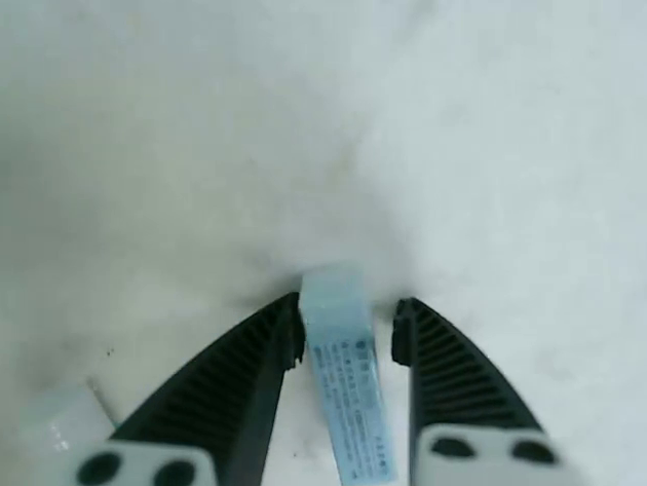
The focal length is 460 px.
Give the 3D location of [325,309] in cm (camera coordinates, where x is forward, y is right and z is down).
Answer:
(11.2, 0.0, 1.6)

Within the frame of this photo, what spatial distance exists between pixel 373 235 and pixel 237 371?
47mm

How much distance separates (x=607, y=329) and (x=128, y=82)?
0.137 meters

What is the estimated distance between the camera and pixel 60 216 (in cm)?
12.1

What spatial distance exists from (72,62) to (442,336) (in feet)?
0.345

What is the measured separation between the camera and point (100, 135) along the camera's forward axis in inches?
4.42

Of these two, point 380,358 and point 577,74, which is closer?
point 577,74

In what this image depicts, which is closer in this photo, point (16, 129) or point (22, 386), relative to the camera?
point (16, 129)

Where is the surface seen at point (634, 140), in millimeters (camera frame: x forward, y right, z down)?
(106, 72, -24)

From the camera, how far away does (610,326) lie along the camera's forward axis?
0.125 meters

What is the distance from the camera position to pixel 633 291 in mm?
121

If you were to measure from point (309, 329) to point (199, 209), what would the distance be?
0.041 meters

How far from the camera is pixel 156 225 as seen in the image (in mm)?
120

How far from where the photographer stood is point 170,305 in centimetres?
12.9

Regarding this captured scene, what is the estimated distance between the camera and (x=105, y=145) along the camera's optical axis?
11.3 centimetres

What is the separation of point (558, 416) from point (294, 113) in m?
0.116

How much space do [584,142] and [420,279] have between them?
0.167ft

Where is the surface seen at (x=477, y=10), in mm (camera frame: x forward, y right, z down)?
(98, 32, -49)

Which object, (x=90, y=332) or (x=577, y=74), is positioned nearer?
(x=577, y=74)

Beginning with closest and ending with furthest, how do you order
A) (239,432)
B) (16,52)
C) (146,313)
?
1. (239,432)
2. (16,52)
3. (146,313)

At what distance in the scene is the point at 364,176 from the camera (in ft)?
0.369

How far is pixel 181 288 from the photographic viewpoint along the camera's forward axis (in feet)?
0.416

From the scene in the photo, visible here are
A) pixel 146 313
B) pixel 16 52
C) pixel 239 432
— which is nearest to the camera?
pixel 239 432
